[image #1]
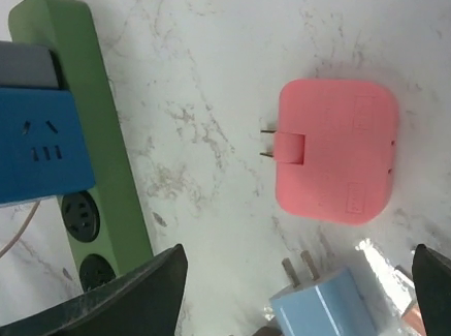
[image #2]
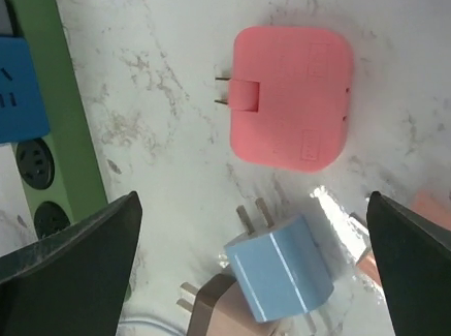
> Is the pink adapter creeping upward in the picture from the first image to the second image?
yes
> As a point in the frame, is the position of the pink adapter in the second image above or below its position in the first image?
above
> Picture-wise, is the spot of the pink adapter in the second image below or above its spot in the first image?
above
